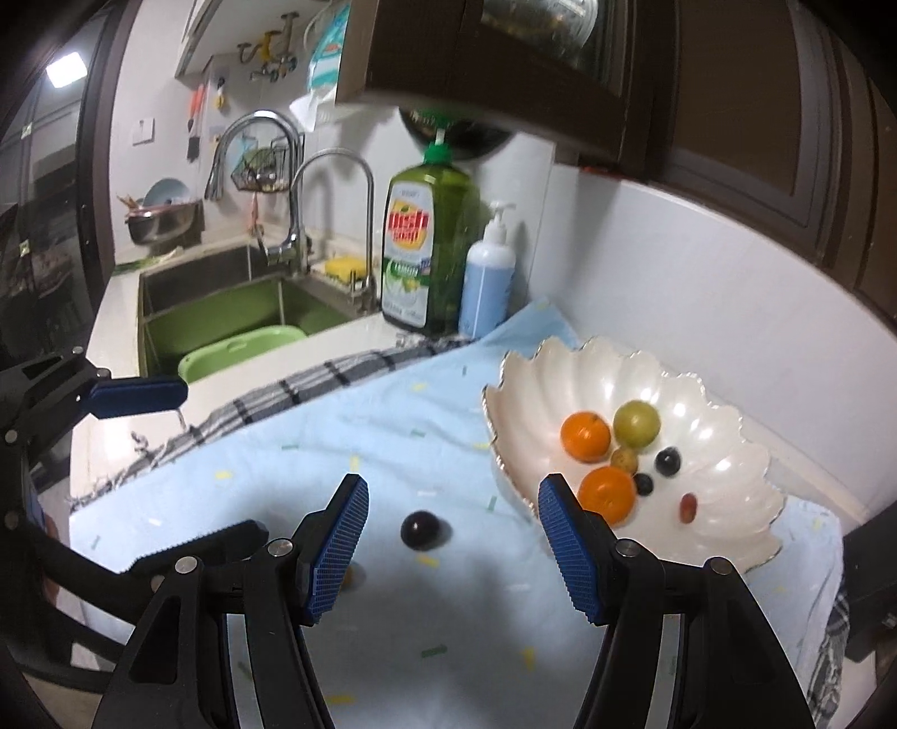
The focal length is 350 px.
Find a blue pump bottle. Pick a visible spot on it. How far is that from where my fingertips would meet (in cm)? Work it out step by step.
Where the fingertips would meet: pixel (456, 481), depth ≈ 12.9 cm
Blue pump bottle: pixel (488, 281), depth ≈ 39.2 cm
Forward = object depth − fingertip depth = 39.2 − 12.9 = 26.3 cm
Right of the fingertips ≈ 4.0 cm
Down from the fingertips ≈ -15.9 cm
Distance = √(forward² + right² + down²) = √(26.3² + 4.0² + (-15.9)²) = 31.0 cm
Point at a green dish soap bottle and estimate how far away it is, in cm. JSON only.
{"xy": [429, 247], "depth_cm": 37.9}
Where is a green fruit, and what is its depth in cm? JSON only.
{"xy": [635, 424], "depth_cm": 28.3}
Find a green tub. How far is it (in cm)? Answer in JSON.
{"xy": [241, 348], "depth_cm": 63.1}
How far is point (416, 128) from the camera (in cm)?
39.8
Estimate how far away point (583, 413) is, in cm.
28.8
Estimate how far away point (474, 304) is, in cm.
41.5
